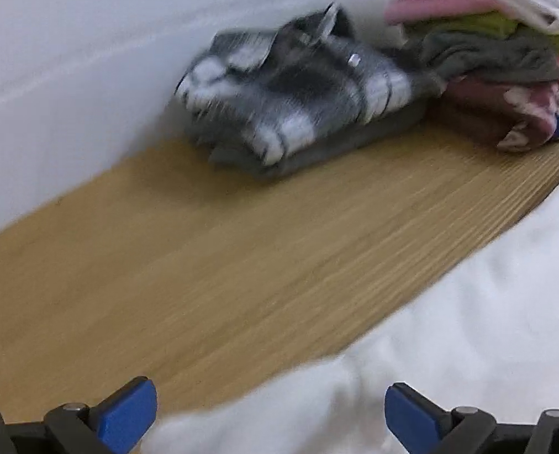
camera-to-wooden table @ (x=114, y=281) distance = 35.5 centimetres
true distance the wooden table @ (x=114, y=281) to the surface at (x=493, y=202) = 38.5 centimetres
measured depth of the surface at (x=493, y=202) = 38.7 centimetres
the surface at (x=326, y=438) → the surface at (x=252, y=249) length = 20.3 centimetres
the surface at (x=80, y=320) z-depth = 32.1 centimetres
depth of the surface at (x=326, y=438) = 19.4 centimetres
